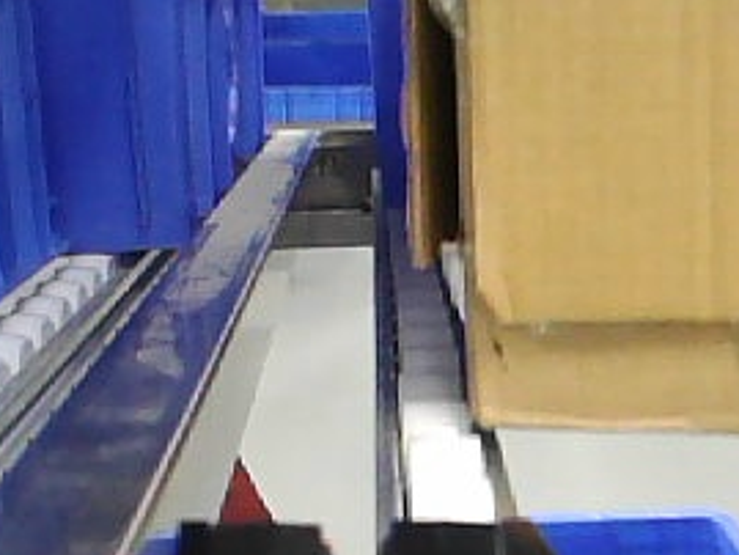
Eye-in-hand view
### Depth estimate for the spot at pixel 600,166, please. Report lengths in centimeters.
38.2

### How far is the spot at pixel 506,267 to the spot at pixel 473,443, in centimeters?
5.4

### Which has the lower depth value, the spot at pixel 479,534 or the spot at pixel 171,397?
spot at pixel 479,534

